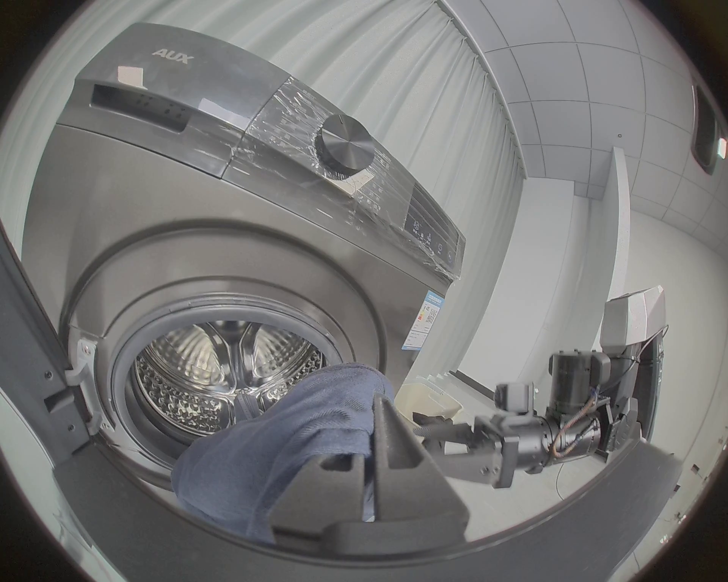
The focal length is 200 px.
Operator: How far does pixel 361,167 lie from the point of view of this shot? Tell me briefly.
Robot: About 17 cm from the camera.
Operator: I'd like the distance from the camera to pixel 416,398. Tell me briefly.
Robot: Close to 87 cm.
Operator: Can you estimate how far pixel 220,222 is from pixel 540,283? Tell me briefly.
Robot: Just about 265 cm.
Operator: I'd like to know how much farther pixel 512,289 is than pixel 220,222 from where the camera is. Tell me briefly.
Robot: The gap is 181 cm.
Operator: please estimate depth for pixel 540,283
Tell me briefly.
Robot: 174 cm from the camera.
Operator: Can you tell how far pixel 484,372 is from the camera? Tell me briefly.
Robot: About 196 cm from the camera.
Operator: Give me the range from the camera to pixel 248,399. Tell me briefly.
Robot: It's 46 cm away.
